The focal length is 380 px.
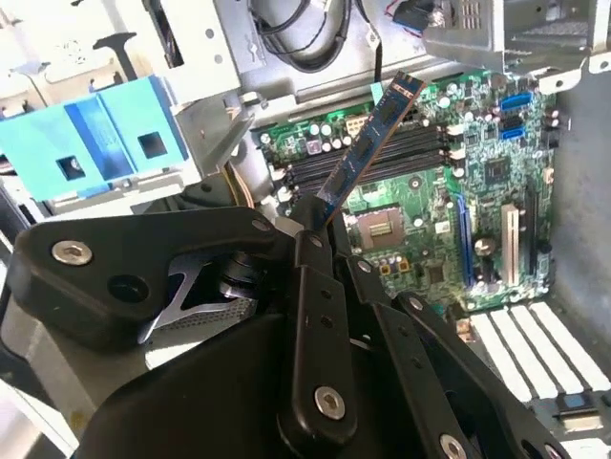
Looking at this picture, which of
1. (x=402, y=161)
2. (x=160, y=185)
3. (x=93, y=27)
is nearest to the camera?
(x=93, y=27)

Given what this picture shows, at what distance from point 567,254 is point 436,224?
123 mm

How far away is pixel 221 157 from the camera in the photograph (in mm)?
207

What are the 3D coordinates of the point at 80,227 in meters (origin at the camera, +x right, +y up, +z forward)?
(-0.045, 0.000, 0.075)

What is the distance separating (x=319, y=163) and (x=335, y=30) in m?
0.105

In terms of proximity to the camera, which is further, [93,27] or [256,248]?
[93,27]

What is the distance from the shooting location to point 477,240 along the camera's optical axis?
1.191 feet

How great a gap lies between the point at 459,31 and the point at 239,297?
7.90 inches

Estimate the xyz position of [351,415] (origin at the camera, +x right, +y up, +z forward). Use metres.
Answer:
(0.008, -0.031, 0.063)

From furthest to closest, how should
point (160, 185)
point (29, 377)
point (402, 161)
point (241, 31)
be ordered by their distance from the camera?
point (402, 161), point (241, 31), point (160, 185), point (29, 377)

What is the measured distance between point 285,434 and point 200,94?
0.149 m

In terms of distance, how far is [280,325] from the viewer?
8.5 cm

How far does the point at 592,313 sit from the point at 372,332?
34.1cm

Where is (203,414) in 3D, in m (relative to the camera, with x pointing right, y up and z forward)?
(-0.016, -0.029, 0.059)

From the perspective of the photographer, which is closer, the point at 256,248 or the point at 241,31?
the point at 256,248

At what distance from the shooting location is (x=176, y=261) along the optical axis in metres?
0.084

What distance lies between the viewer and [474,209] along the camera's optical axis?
35.2 cm

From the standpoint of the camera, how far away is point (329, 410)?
0.061m

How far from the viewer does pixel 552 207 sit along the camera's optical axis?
352 mm

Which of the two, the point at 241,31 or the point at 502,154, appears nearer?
the point at 241,31

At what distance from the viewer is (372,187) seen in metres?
0.342

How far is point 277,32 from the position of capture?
273 millimetres
